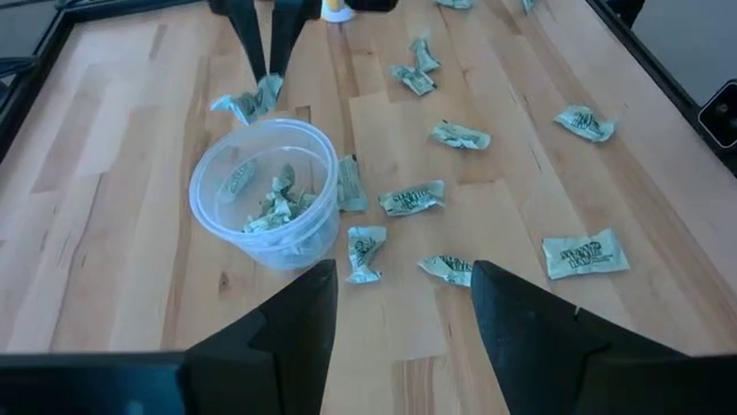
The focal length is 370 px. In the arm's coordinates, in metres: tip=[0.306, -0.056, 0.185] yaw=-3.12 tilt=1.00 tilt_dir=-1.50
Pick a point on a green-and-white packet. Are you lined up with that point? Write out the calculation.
Green-and-white packet: at (366, 238)
Spot straight below the gripper: (409, 398)
Gap right in the picture ~ -0.028 m
Gap up in the picture ~ 0.121 m
Picture right, in the arm's axes = (cos(yaw), sin(yaw)) = (cos(-3.12), sin(-3.12)) = (-1.000, -0.022)
Picture up, in the arm's axes = (-sin(yaw), cos(yaw)) = (0.022, -1.000)
Move = gap right * picture right + gap up * picture up = -0.028 * (-1.000, -0.022) + 0.121 * (0.022, -1.000) = (0.031, -0.120) m
New position = tip + move = (0.306, -0.056) + (0.031, -0.120) = (0.337, -0.176) m
Length of the move = sqrt(0.031**2 + (-0.120)**2) = 0.124 m
Lined up (within 0.02 m)? 0.124 >= 0.02, so no
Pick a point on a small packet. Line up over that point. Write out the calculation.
Small packet: at (577, 255)
Spot straight below the gripper: (409, 398)
Gap right in the picture ~ 0.137 m
Gap up in the picture ~ 0.096 m
Picture right, in the arm's axes = (cos(yaw), sin(yaw)) = (cos(-3.12), sin(-3.12)) = (-1.000, -0.022)
Picture up, in the arm's axes = (-sin(yaw), cos(yaw)) = (0.022, -1.000)
Move = gap right * picture right + gap up * picture up = 0.137 * (-1.000, -0.022) + 0.096 * (0.022, -1.000) = (-0.135, -0.099) m
New position = tip + move = (0.306, -0.056) + (-0.135, -0.099) = (0.171, -0.155) m
Length of the move = sqrt((-0.135)**2 + (-0.099)**2) = 0.167 m
Lined up to begin with (within 0.02 m)? 0.167 >= 0.02, so no
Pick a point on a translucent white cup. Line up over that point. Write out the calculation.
Translucent white cup: at (278, 142)
Spot straight below the gripper: (409, 398)
Gap right in the picture ~ -0.094 m
Gap up in the picture ~ 0.173 m
Picture right, in the arm's axes = (cos(yaw), sin(yaw)) = (cos(-3.12), sin(-3.12)) = (-1.000, -0.022)
Picture up, in the arm's axes = (-sin(yaw), cos(yaw)) = (0.022, -1.000)
Move = gap right * picture right + gap up * picture up = -0.094 * (-1.000, -0.022) + 0.173 * (0.022, -1.000) = (0.098, -0.171) m
New position = tip + move = (0.306, -0.056) + (0.098, -0.171) = (0.404, -0.227) m
Length of the move = sqrt(0.098**2 + (-0.171)**2) = 0.197 m
Lined up to begin with (within 0.02 m)? 0.197 >= 0.02, so no
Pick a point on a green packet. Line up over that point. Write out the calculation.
Green packet: at (405, 202)
Spot straight below the gripper: (409, 398)
Gap right in the picture ~ 0.006 m
Gap up in the picture ~ 0.155 m
Picture right, in the arm's axes = (cos(yaw), sin(yaw)) = (cos(-3.12), sin(-3.12)) = (-1.000, -0.022)
Picture up, in the arm's axes = (-sin(yaw), cos(yaw)) = (0.022, -1.000)
Move = gap right * picture right + gap up * picture up = 0.006 * (-1.000, -0.022) + 0.155 * (0.022, -1.000) = (-0.003, -0.155) m
New position = tip + move = (0.306, -0.056) + (-0.003, -0.155) = (0.303, -0.211) m
Length of the move = sqrt((-0.003)**2 + (-0.155)**2) = 0.155 m
Lined up to begin with (within 0.02 m)? 0.155 >= 0.02, so no
